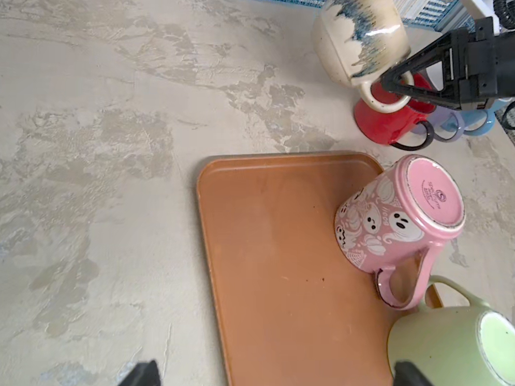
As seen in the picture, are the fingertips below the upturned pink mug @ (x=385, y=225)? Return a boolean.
True.
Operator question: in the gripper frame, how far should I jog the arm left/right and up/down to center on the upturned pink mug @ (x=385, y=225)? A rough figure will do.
The gripper should go 0.11 metres to the right and 0.13 metres down.
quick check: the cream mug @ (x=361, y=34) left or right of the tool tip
Hmm, right.
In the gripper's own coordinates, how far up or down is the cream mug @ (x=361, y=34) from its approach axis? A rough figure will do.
The TCP, moving up or down in the gripper frame to center on the cream mug @ (x=361, y=34), needs to go 0.03 metres up.
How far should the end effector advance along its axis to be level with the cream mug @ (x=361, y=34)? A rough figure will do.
About 0.29 metres, forward only.
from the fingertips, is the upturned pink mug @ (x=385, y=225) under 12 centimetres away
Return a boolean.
False
